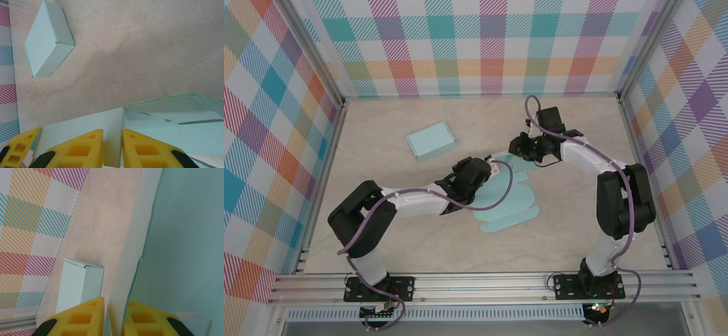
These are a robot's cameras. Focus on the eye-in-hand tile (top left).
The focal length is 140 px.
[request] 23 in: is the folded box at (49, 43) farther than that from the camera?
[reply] No.
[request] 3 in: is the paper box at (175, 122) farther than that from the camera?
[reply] Yes.
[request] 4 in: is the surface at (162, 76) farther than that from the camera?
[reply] Yes.
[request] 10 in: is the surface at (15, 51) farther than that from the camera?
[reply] Yes.
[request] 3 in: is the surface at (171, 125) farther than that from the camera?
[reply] Yes.
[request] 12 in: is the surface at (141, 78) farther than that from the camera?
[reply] No.
